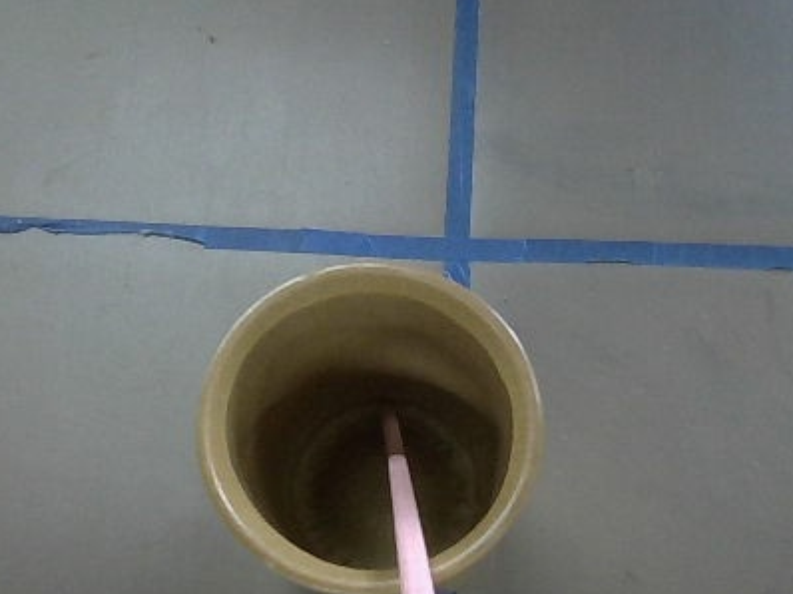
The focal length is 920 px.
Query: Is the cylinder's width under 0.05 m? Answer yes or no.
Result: No.
